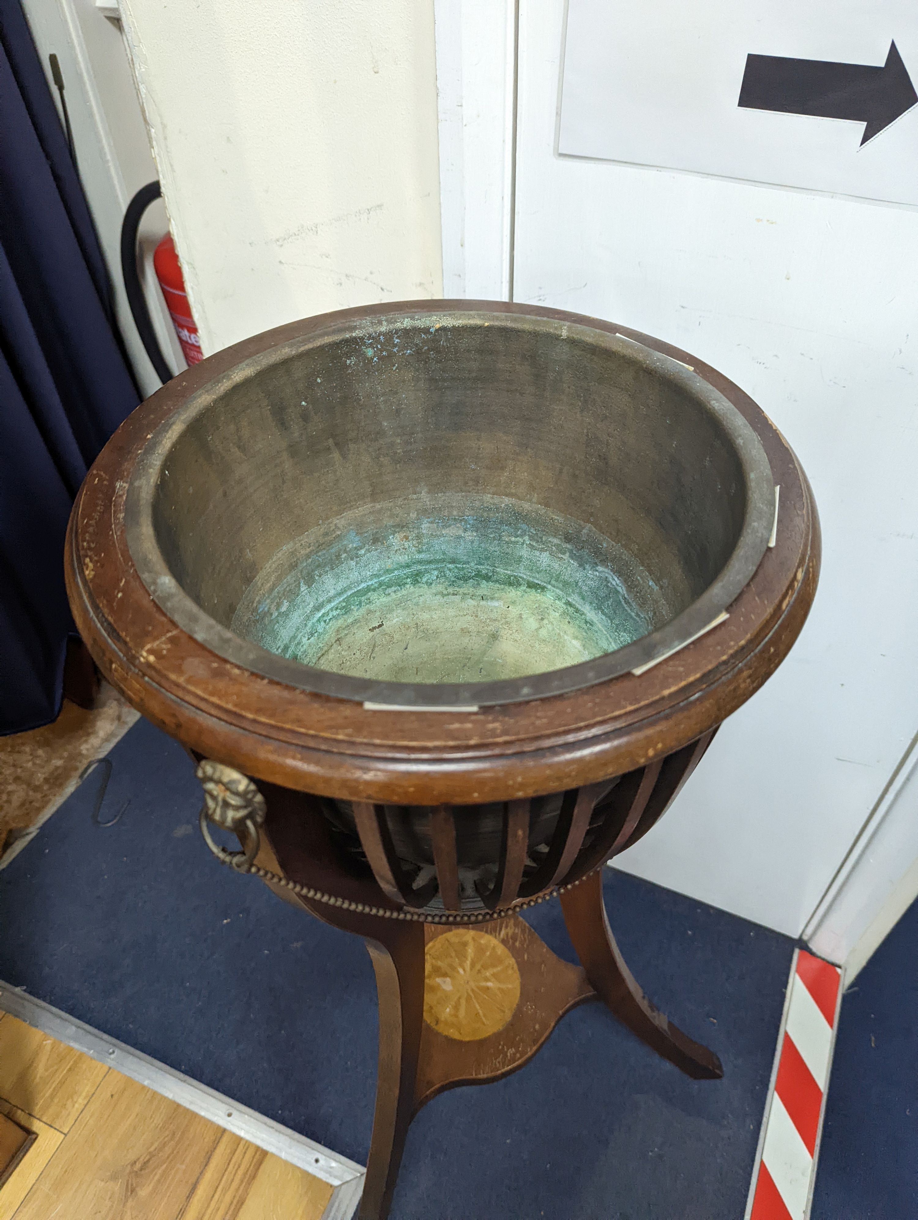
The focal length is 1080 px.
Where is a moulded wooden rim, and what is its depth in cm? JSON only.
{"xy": [426, 741], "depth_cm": 53.2}
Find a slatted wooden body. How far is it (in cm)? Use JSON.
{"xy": [563, 853], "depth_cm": 63.6}
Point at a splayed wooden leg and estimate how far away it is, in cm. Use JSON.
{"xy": [624, 984], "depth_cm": 99.9}
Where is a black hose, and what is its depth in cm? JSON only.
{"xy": [136, 277], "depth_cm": 130.3}
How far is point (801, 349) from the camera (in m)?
0.798
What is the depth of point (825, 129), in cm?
71.3
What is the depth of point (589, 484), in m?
0.778
